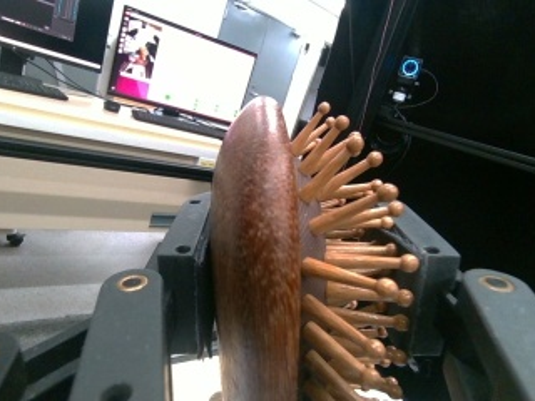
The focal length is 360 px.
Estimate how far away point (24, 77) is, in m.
1.42
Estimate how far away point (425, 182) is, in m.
1.33
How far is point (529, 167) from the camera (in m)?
1.00
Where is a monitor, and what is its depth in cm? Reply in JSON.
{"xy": [181, 71], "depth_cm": 157.2}
